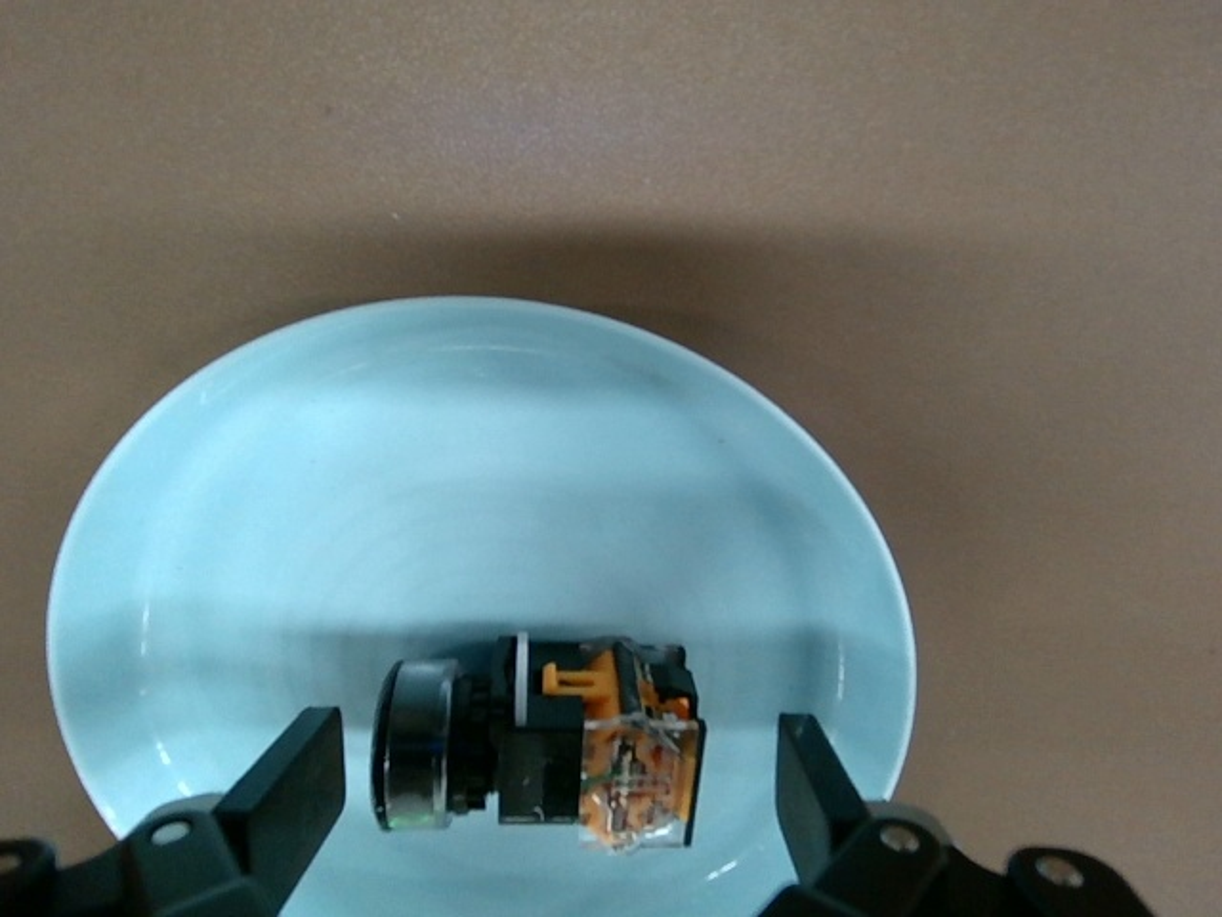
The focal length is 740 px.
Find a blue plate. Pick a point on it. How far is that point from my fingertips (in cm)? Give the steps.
Where the fingertips would meet: pixel (567, 730), depth ≈ 16.4 cm
Blue plate: pixel (392, 482), depth ≈ 15.9 cm
Forward = object depth − fingertip depth = 15.9 − 16.4 = -0.5 cm
Right of the fingertips ≈ -3.7 cm
Down from the fingertips ≈ -5.5 cm
Straight-line distance = √(forward² + right² + down²) = √((-0.5)² + (-3.7)² + (-5.5)²) = 6.6 cm
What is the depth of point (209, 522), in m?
0.159
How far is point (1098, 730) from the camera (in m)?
0.186
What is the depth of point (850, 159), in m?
0.139
